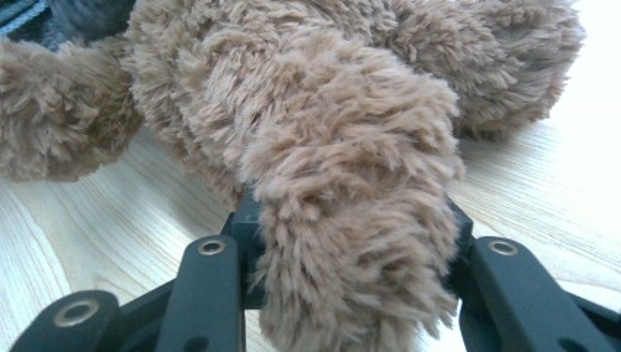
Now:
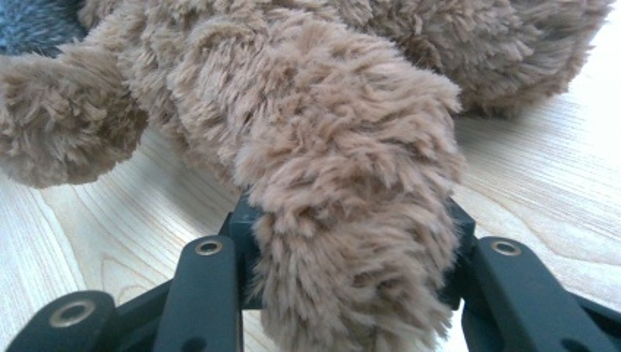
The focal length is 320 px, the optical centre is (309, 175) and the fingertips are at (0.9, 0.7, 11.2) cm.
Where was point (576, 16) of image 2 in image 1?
[553, 51]
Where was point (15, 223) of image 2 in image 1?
[2, 243]
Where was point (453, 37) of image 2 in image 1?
[444, 66]
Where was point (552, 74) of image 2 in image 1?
[535, 101]
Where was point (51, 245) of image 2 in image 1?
[41, 266]
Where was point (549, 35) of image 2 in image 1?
[530, 67]
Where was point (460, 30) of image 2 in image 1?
[451, 60]
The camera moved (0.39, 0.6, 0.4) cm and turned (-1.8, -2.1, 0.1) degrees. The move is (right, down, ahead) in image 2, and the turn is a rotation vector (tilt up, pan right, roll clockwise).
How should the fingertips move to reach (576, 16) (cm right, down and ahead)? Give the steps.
In image 1: (553, 51)
Lens distortion: small
With the camera's turn undone = (553, 51) rotated by (1.8, 2.1, -0.1) degrees = (575, 35)
Parallax in y = 35 - 16 = 19 px
Pixels from centre = 35 - 175 = -140 px
Depth = (focal length · move down - pixels from centre · move ahead) / parallax = (320 · 0.6 - (-140) · 0.4) / 19 = (192 - (-56)) / 19 = 248 / 19 = 13.1 cm
Right of the camera = (x - centre x) · depth / focal length = (576 - 309) · 13.1 / 320 = 10.9 cm
Down from the camera = (y - centre y) · depth / focal length = (16 - 175) · 13.1 / 320 = -6.5 cm
From the fingertips = (right, down, depth) - fingertips = (10.9, -6.5, 13.1) - (0.9, 0.7, 11.2) = (10.0, -7.2, 1.9) cm
Between the fingers? no
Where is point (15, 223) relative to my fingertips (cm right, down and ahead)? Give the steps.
In image 1: (2, 243)
Lens distortion: small
With the camera's turn undone = (2, 243) rotated by (1.8, 2.1, -0.1) degrees = (26, 231)
Parallax in x = 26 - 15 = 11 px
Pixels from centre = 26 - 309 = -283 px
Depth = (focal length · move right - pixels from centre · move ahead) / parallax = (320 · 0.39 - (-283) · 0.4) / 11 = (124.8 - (-113.2)) / 11 = 238 / 11 = 21.6 cm
Right of the camera ≈ -20.1 cm
Down from the camera ≈ 3.3 cm
From the fingertips = (right, down, depth) - fingertips = (-20.1, 3.3, 21.6) - (0.9, 0.7, 11.2) = (-21.0, 2.6, 10.4) cm
Between the fingers? no
